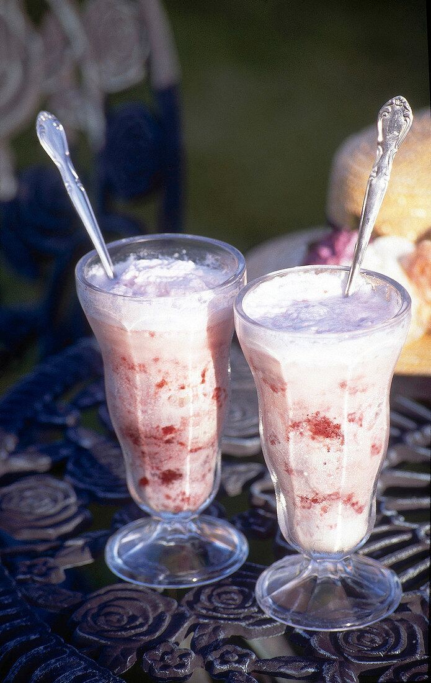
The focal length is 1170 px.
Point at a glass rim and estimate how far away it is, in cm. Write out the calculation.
Location: (323, 334)
Opposite edges: (233, 304), (410, 305)
Apparent size = sqrt((410 - 233)^2 + (305 - 304)^2) = 177 px
Physical size ≈ 8.7 cm
Distance from the camera = focal length * physical size / apparent size = 1170 * 8.7 / 177 = 57.5 cm
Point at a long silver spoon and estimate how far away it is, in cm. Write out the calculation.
Location: (380, 175)
Opposite edges: (347, 295), (400, 95)
Apparent size = sqrt((400 - 347)^2 + (295 - 95)^2) = 207 px
Physical size ≈ 10.2 cm
Distance from the camera = focal length * physical size / apparent size = 1170 * 10.2 / 207 = 57.7 cm
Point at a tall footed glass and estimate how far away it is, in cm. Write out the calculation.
Location: (324, 436)
Opposite edges: (319, 266), (330, 629)
Apparent size = sqrt((330 - 319)^2 + (629 - 266)^2) = 363 px
Physical size ≈ 18.4 cm
Distance from the camera = focal length * physical size / apparent size = 1170 * 18.4 / 363 = 59.3 cm
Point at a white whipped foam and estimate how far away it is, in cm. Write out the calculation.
Location: (318, 303)
Opposite edges: (243, 302), (398, 306)
Apparent size = sqrt((398 - 243)^2 + (306 - 302)^2) = 155 px
Physical size ≈ 7.9 cm
Distance from the camera = focal length * physical size / apparent size = 1170 * 7.9 / 155 = 59.6 cm
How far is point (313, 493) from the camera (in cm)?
59.6
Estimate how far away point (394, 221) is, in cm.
89.2
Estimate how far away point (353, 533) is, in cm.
61.1
